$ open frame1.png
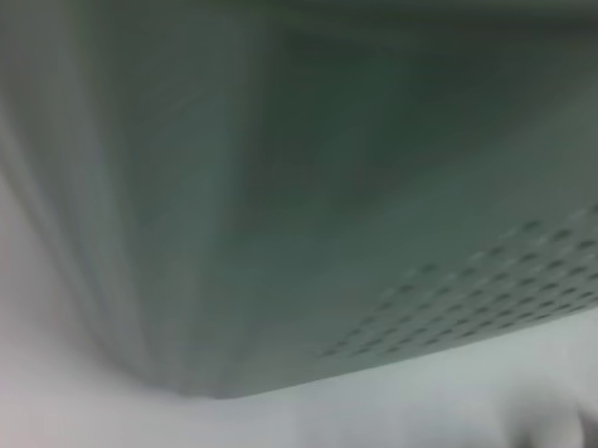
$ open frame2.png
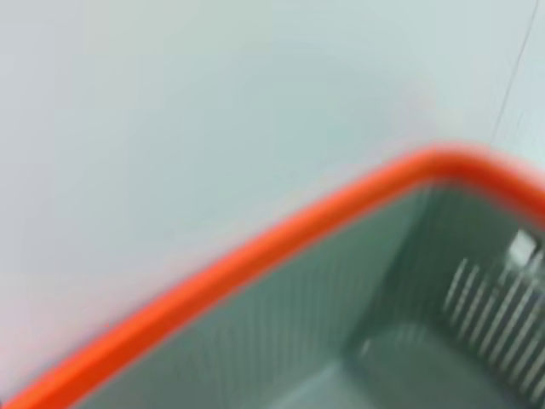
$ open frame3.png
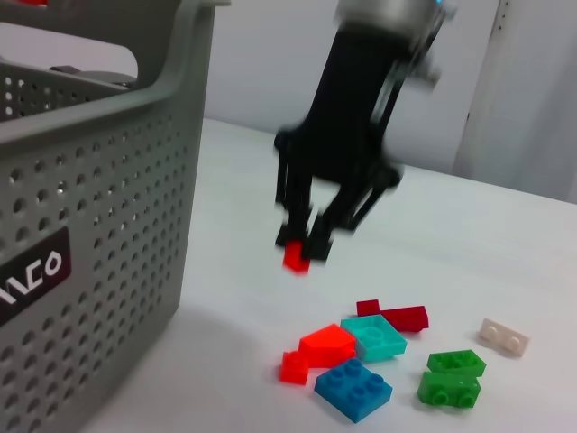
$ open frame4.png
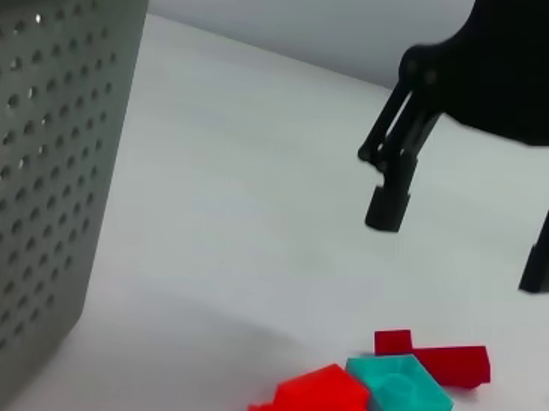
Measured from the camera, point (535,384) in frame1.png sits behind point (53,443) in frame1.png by 3.0 cm.
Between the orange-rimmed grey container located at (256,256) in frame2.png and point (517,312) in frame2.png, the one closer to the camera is the orange-rimmed grey container located at (256,256) in frame2.png.
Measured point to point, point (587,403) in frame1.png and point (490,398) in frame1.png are 3.0 cm apart.
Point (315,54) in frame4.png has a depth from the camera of 83.8 cm.
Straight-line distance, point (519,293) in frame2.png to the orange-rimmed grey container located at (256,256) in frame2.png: 21.4 cm.
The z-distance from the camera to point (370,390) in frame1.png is 22.0 cm.
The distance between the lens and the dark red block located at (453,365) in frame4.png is 38.5 cm.
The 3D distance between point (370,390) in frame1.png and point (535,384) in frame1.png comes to 5.0 cm.
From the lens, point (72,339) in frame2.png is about 28.0 cm away.
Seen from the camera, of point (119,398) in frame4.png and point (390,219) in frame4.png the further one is point (390,219) in frame4.png.
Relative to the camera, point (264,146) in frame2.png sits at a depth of 27.9 cm.
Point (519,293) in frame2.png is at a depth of 39.4 cm.
